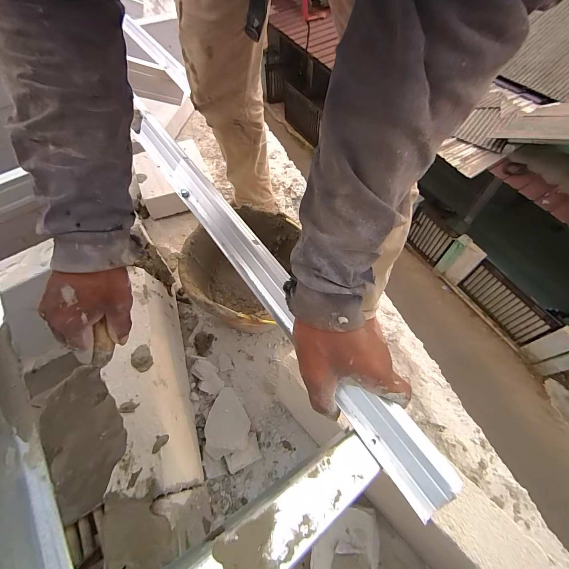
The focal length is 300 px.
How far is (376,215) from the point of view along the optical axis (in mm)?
201

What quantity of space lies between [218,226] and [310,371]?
0.206m

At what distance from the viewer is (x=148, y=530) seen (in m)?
0.337

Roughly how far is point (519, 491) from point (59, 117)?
32.79 inches

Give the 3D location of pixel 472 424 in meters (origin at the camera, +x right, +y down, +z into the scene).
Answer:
(0.376, 0.279, 0.591)

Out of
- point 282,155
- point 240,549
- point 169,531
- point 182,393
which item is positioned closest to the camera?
point 240,549

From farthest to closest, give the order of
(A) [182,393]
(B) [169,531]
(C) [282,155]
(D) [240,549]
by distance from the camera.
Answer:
(C) [282,155] → (A) [182,393] → (B) [169,531] → (D) [240,549]

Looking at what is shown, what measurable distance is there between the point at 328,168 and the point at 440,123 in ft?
0.234

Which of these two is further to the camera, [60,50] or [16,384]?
[60,50]

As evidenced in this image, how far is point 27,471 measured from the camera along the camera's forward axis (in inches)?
5.80

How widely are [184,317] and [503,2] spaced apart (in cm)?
70.2

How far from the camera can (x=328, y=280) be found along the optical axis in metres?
0.227

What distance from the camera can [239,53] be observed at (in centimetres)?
45.4

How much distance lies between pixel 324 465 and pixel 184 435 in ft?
1.162

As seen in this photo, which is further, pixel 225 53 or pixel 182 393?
pixel 182 393

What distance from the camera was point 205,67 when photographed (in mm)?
464

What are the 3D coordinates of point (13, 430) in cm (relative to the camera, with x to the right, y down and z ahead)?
(-14.2, 7.7, 15.5)

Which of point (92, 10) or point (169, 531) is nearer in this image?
point (92, 10)

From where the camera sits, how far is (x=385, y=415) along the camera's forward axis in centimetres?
24.7

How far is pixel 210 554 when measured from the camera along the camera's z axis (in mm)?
155

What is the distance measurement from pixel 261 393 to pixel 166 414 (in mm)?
243

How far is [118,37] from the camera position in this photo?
0.258 m

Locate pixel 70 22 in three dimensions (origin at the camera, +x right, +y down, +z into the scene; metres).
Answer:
(-0.157, -0.192, 0.216)
